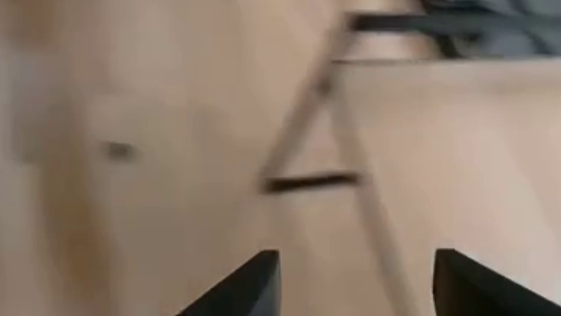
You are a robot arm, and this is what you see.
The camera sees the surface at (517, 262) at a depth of 22.0 centimeters.
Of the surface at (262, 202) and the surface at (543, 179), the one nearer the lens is the surface at (543, 179).
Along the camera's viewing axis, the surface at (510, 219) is 23.1 centimeters out.
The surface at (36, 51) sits 38.2 centimeters from the camera.
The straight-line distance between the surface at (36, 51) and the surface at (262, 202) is 20.0 centimeters.
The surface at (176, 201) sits 35.3 centimeters from the camera.
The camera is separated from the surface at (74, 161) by 34.9 centimeters.
